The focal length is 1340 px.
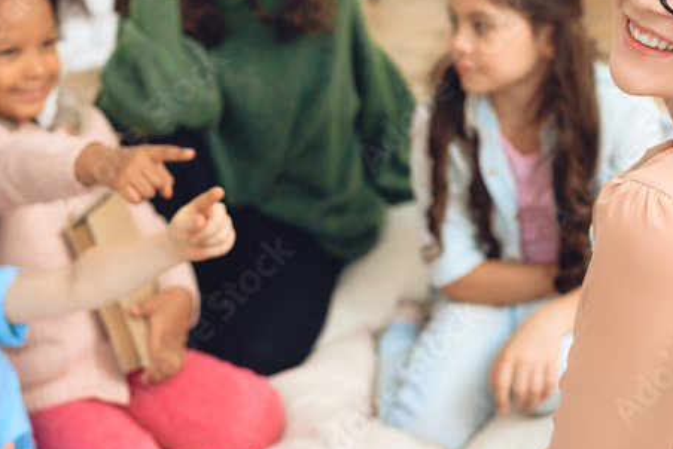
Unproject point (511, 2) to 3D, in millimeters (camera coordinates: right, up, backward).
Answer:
(221, 281, -1694)

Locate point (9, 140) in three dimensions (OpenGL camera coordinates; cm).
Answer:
(-39, 10, -157)

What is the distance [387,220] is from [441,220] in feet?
1.27

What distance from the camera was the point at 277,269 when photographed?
6.74 ft

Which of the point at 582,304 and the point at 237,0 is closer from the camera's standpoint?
the point at 582,304

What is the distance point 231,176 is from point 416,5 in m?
1.64

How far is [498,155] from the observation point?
1.79 m

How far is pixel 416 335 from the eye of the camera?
1.99 metres

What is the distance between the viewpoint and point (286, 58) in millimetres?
2044

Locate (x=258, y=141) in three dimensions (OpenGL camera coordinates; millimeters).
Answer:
(-121, 128, -2071)

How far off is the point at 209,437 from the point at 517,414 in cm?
40

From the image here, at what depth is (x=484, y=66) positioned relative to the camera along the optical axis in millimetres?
1708

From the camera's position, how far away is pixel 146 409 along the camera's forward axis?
177cm

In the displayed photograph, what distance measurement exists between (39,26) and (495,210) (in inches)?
25.6

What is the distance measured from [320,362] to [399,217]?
1.18 feet

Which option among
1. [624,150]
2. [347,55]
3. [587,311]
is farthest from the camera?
[347,55]

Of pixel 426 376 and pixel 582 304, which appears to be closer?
pixel 582 304

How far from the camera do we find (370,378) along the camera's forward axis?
1.93 meters

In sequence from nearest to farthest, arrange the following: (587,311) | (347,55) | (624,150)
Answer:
(587,311) → (624,150) → (347,55)

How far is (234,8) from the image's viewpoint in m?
2.04

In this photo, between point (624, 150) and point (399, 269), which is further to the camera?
point (399, 269)

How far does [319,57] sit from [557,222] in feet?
1.58

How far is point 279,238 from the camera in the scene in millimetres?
2077
